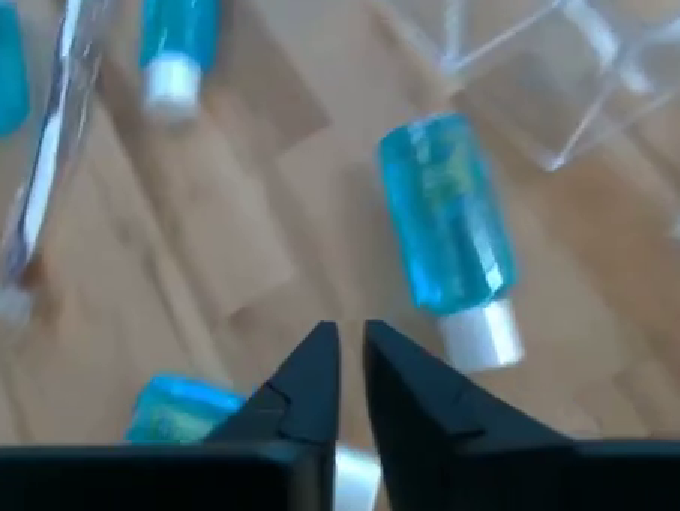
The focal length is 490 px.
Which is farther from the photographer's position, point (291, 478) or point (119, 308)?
point (119, 308)

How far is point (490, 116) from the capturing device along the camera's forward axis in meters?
0.190

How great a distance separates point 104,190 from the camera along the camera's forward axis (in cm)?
21.3

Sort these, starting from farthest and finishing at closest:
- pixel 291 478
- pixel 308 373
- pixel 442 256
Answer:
pixel 442 256 → pixel 308 373 → pixel 291 478

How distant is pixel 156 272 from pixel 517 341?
14.3 cm

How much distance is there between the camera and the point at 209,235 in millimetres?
200

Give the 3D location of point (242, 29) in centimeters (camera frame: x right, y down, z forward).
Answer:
(-4.5, -10.4, 21.9)

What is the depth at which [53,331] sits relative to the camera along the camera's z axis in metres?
0.202

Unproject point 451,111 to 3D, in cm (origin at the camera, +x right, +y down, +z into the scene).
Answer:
(4.3, -5.7, 19.3)

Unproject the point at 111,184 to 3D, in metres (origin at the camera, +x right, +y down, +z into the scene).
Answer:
(-0.104, -0.032, 0.213)

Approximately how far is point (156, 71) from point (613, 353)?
204 millimetres

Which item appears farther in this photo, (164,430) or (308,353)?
(164,430)

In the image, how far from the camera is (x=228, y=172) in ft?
0.670

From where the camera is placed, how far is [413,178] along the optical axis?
174 mm

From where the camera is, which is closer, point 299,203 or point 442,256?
point 442,256

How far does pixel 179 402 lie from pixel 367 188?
10.6 centimetres

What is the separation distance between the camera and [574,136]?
0.602 feet

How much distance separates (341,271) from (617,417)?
104 mm

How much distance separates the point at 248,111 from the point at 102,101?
7.6 cm

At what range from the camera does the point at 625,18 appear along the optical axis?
0.190m

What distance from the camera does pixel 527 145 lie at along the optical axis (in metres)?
0.186

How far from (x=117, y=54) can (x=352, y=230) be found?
148 mm

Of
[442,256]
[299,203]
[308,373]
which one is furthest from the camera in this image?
[299,203]
